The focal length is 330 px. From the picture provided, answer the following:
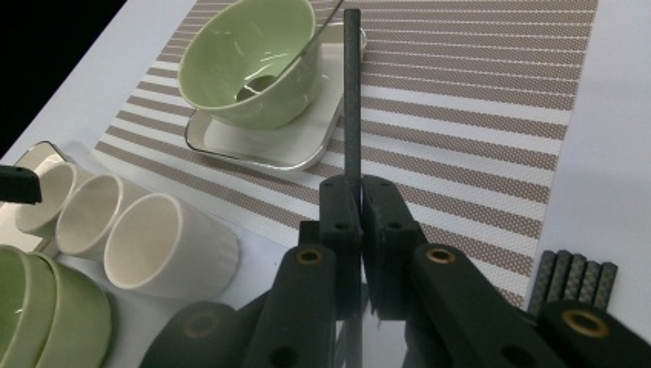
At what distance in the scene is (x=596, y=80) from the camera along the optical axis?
218mm

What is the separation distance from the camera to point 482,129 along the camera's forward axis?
231 mm

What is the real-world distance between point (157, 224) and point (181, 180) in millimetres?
90

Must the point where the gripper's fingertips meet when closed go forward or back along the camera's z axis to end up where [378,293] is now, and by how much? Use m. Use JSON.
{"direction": "back", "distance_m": 0.031}

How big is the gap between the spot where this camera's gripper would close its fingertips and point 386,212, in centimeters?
2.8

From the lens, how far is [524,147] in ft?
0.706

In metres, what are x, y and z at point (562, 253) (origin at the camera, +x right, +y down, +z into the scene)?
(0.128, 0.039, 0.179)

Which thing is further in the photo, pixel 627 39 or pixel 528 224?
pixel 627 39

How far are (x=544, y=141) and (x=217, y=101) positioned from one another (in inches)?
10.01

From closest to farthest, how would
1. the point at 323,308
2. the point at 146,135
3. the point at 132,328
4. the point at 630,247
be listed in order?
the point at 323,308
the point at 630,247
the point at 132,328
the point at 146,135

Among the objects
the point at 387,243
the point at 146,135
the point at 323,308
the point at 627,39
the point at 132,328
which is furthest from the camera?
the point at 146,135

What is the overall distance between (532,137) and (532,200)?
1.76 inches

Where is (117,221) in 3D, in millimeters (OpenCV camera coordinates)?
(-139, 26, 222)

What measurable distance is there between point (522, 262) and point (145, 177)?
33.3cm

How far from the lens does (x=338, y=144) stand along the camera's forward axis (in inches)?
10.57

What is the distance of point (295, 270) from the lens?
2.66 inches

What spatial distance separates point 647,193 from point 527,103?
8.5 cm

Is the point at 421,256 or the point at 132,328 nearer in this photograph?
the point at 421,256

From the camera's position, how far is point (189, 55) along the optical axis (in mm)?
282

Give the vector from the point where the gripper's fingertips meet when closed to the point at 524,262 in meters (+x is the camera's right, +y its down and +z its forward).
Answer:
(0.104, 0.039, 0.075)

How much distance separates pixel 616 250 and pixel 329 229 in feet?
0.600

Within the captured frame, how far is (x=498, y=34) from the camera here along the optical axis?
10.22 inches

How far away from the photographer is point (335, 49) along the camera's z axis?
1.025 ft

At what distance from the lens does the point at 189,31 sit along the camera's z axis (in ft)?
1.403

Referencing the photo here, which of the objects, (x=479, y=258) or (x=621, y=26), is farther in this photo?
(x=621, y=26)

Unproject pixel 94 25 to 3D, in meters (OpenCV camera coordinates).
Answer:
(-0.444, -0.303, 0.637)

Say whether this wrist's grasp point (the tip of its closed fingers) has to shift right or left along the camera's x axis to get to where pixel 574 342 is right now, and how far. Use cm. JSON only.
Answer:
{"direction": "right", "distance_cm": 3.0}
